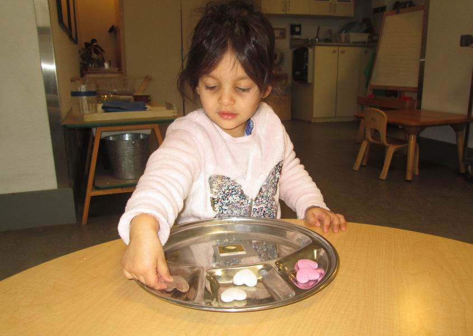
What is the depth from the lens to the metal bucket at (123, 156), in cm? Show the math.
Edges: (126, 132), (126, 180)
Real span parallel to the image plane ≈ 26.4 cm
Apparent span = 180 - 132 = 48 px
Focal length ≈ 390 px
Depth = focal length * real span / apparent span = 390 * 26.4 / 48 = 214.5 cm
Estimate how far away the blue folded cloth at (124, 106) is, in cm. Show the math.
Edges: (101, 107), (146, 105)
Real span parallel to the image plane ≈ 24.2 cm
Apparent span = sqrt((146 - 101)^2 + (107 - 105)^2) = 45 px
Depth = focal length * real span / apparent span = 390 * 24.2 / 45 = 209.7 cm
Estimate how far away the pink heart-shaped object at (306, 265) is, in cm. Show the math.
Edges: (294, 266), (317, 264)
Real span parallel to the image plane ≈ 3.5 cm
Apparent span = sqrt((317 - 294)^2 + (266 - 264)^2) = 23 px
Depth = focal length * real span / apparent span = 390 * 3.5 / 23 = 59.3 cm
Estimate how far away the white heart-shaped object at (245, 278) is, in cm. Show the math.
Edges: (232, 278), (257, 278)
Real span parallel to the image plane ≈ 3.5 cm
Apparent span = 257 - 232 = 25 px
Depth = focal length * real span / apparent span = 390 * 3.5 / 25 = 54.6 cm
